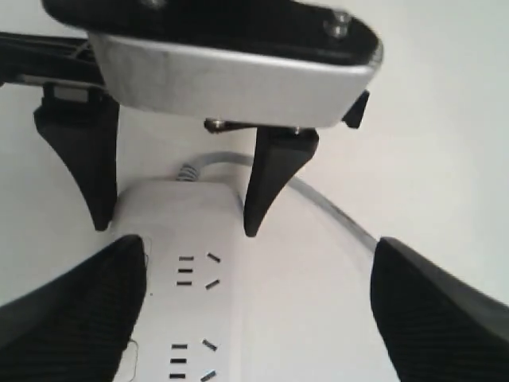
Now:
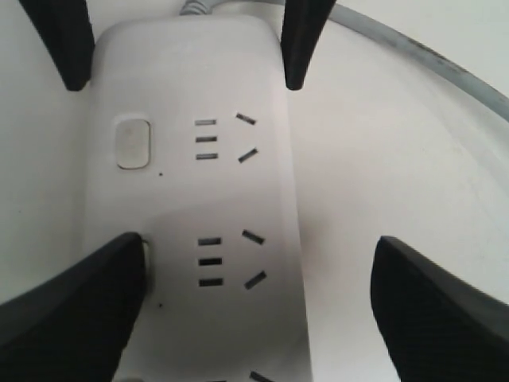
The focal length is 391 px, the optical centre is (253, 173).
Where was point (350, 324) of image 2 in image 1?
out of view
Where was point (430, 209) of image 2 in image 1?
[328, 343]
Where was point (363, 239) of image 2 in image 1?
[282, 362]
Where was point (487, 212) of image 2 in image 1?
[366, 347]
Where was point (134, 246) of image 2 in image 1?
on the gripper
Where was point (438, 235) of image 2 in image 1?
[332, 362]
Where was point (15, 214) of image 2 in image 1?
hidden
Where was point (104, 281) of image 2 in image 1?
on the gripper
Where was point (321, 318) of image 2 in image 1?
out of view
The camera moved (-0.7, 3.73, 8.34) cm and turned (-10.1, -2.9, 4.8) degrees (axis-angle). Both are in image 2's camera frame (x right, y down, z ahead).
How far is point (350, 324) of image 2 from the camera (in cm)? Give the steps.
In image 1: out of view, so can't triangulate
Depth by eye ≈ 13.9 cm
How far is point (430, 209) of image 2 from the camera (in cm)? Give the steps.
In image 1: (328, 343)
Lens distortion: small
Without the rotation = (328, 343) rotated by (10.1, 2.9, -4.8) degrees = (355, 260)
Parallax in x = 355 − 430 = -75 px
Pixels from centre = 355 − 253 = 102 px
Depth = (focal length × move right − pixels from centre × move ahead) ÷ parallax = (391 × (-0.7) − 102 × 8.34) ÷ (-75) = (-273.7 − 850.68) ÷ (-75) = -1124.38 ÷ (-75) = 15.0 cm
